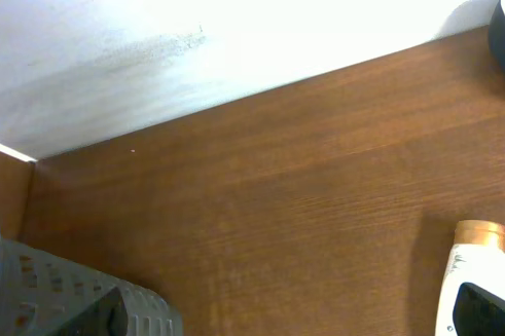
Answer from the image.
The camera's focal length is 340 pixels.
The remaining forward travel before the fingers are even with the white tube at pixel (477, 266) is 19cm.
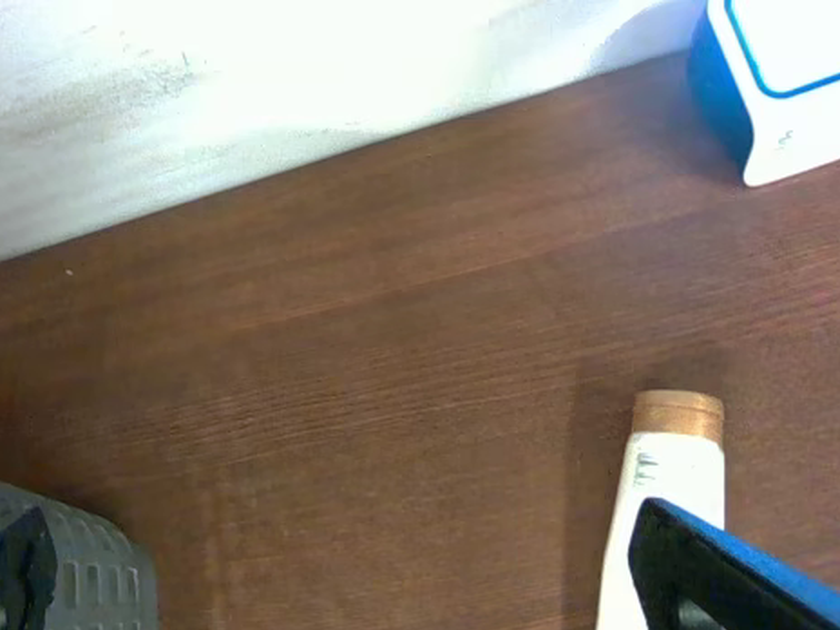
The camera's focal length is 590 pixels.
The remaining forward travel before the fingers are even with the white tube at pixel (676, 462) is 19cm.
